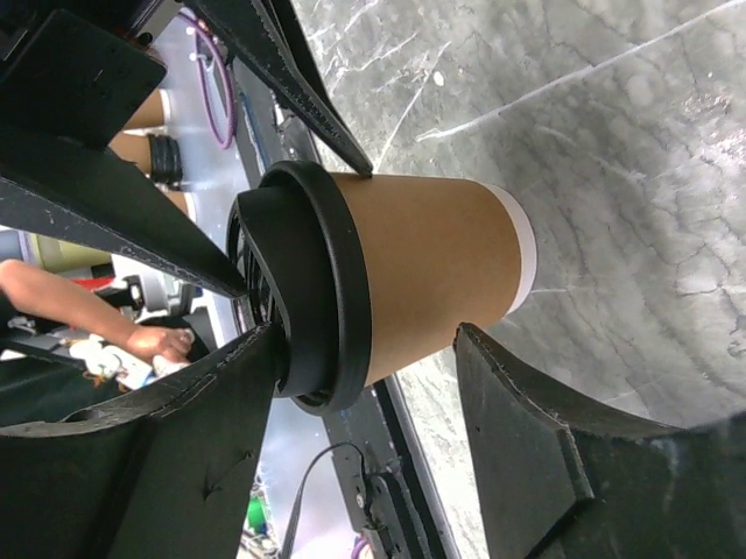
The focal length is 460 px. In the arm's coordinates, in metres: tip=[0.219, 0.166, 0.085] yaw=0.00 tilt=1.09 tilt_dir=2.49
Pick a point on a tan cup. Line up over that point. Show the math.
Tan cup: pixel (449, 243)
Going straight down, the gripper lands at: (499, 298)
Offset right in the picture: about 0.006 m (measured parallel to the ground, though from here the point appears left of the landing spot)
Offset up in the picture: about 0.027 m
Picture right, in the arm's axes = (cos(yaw), sin(yaw)) = (cos(0.00), sin(0.00)) = (1.000, 0.000)
Picture up, in the arm's axes = (-sin(yaw), cos(yaw)) = (0.000, 1.000)
Move = offset right * picture right + offset up * picture up = 0.006 * (1.000, 0.000) + 0.027 * (0.000, 1.000) = (0.006, 0.027) m
Goal = tip + move = (0.219, 0.166) + (0.006, 0.027) = (0.225, 0.193) m
Distance to move = sqrt(0.006^2 + 0.027^2) = 0.028 m
Lined up to begin with (within 0.02 m)? 0.028 >= 0.02, so no
